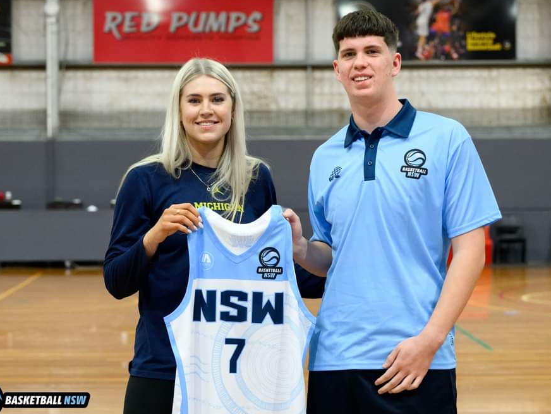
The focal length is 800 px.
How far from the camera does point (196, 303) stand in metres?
2.39

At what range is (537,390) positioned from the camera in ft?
18.2

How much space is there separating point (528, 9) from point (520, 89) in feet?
4.93

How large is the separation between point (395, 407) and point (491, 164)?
12924 mm

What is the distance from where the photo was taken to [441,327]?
206 centimetres

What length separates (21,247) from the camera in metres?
13.3

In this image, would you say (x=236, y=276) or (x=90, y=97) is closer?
(x=236, y=276)

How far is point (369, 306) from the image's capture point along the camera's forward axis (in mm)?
2149

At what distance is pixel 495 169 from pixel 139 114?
655 cm

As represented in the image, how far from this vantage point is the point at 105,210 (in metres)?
13.4

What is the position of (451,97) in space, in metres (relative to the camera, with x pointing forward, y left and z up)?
(14.64, -3.23, 2.01)

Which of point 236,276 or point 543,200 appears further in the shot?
point 543,200

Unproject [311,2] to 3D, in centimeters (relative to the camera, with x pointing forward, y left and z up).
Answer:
(1471, -67, 374)

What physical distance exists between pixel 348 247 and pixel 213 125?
1.97 ft

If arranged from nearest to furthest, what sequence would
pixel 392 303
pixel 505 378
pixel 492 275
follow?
pixel 392 303
pixel 505 378
pixel 492 275

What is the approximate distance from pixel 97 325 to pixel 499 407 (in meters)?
4.54

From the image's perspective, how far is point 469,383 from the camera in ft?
18.8

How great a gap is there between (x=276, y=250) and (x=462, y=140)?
0.64 metres

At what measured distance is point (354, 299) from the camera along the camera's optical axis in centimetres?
217

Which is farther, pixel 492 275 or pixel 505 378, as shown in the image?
pixel 492 275

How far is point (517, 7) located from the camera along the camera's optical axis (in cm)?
1464

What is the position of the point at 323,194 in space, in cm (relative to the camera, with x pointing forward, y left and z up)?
(230, -14, 4)

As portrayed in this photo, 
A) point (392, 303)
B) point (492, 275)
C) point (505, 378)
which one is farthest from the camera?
point (492, 275)
